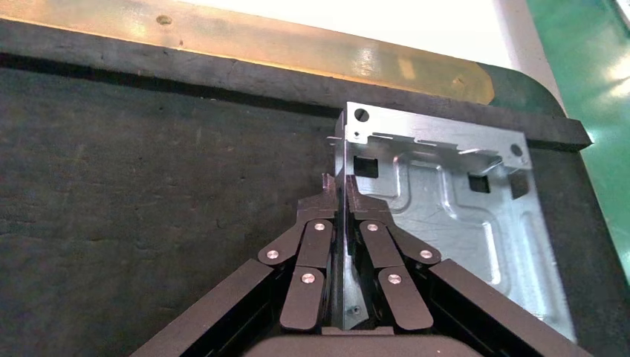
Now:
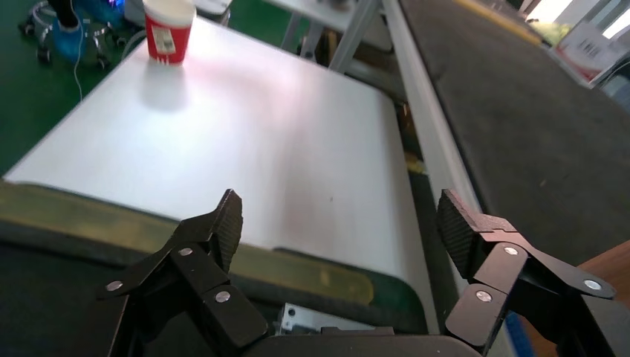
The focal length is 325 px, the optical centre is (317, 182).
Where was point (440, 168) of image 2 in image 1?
out of view
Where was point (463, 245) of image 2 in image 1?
on the gripper
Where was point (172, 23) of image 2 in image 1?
out of view
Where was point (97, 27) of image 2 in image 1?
out of view
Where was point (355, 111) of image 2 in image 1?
out of view
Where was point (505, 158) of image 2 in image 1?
out of view
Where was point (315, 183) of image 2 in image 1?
out of view
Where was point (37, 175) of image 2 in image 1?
out of view
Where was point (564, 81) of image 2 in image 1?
out of view
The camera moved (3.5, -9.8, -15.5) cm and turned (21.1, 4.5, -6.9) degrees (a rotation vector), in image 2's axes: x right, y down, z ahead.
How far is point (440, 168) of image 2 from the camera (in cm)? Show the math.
In image 1: out of view, so can't triangulate
Depth ≈ 35.0 cm
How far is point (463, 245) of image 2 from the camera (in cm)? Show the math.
In image 1: it moves with the camera, so can't triangulate
Depth ≈ 12.5 cm
